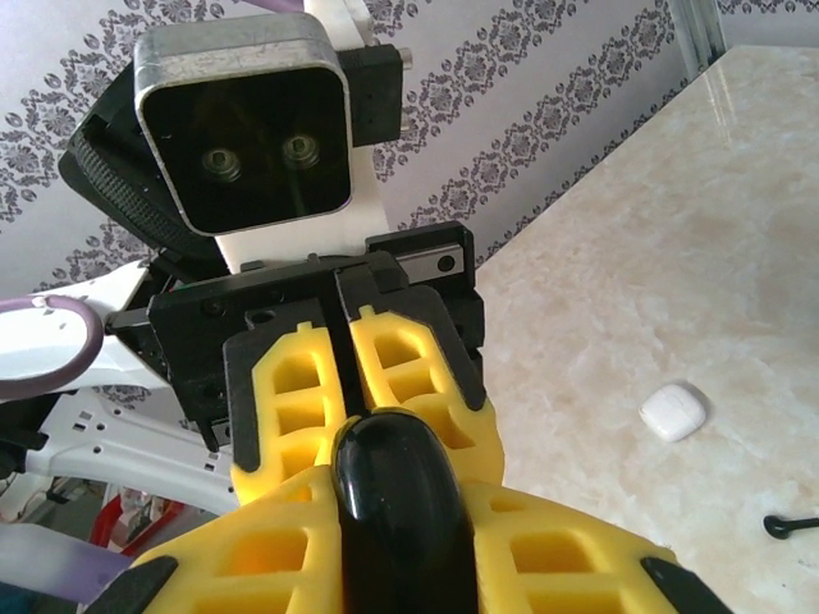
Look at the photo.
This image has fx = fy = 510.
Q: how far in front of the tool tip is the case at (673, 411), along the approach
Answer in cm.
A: 27.5
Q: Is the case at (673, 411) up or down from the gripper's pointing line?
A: down
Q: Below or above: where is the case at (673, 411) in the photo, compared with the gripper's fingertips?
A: above
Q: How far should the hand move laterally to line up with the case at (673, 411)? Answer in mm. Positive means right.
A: +224
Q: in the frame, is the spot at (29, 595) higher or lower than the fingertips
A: lower
